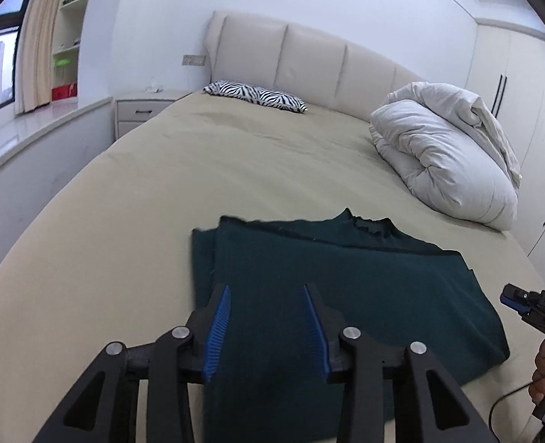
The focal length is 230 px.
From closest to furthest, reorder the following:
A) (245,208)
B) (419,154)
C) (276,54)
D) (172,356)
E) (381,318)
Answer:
(172,356), (381,318), (245,208), (419,154), (276,54)

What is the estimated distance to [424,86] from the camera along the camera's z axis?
1.922 feet

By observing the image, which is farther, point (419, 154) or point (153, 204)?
point (419, 154)

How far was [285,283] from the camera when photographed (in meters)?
0.23

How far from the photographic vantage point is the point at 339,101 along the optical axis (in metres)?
1.43

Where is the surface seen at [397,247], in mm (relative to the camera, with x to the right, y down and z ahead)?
(205, 40, 338)

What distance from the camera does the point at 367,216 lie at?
40.1 cm

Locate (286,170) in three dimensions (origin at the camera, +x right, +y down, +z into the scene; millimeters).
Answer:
(29, -106, 471)

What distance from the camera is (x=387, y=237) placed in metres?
0.35

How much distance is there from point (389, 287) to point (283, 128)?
0.67 metres

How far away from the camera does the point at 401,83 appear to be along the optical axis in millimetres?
1348

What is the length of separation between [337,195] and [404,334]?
0.29 m

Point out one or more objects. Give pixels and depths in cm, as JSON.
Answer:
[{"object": "rolled white duvet", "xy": [445, 156], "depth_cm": 47.4}, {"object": "zebra pillow", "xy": [256, 95], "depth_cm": 111.7}, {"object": "nightstand", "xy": [143, 110], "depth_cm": 123.2}, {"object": "dark green knit garment", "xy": [357, 287], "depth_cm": 24.8}, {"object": "beige bed", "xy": [150, 231], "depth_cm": 24.9}]

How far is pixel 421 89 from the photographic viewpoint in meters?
0.60

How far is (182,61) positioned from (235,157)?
1513mm

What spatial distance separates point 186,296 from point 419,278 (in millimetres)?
309

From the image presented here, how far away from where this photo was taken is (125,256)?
0.21 meters

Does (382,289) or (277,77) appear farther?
(277,77)
